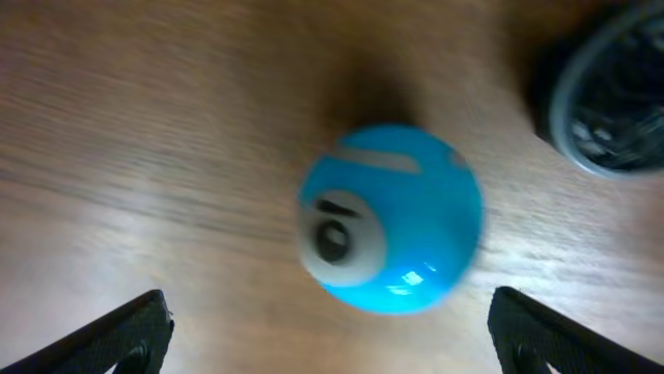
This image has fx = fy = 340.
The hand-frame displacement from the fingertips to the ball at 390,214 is 0.6 inches to the right, 1.1 inches up and 0.1 inches forward.
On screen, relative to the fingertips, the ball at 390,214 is higher.
